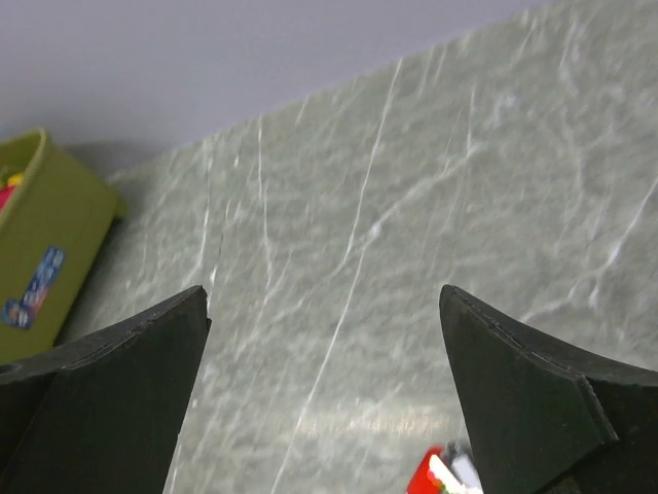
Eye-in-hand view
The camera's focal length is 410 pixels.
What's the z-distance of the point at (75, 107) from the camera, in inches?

approx. 26.3 in

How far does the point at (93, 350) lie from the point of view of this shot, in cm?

approx. 8.7 cm

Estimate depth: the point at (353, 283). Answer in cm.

approx. 43.2 cm

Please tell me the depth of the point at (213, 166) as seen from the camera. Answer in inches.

approx. 26.0 in

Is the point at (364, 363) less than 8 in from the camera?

nope

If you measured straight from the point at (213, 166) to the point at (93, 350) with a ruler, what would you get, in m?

approx. 0.611 m

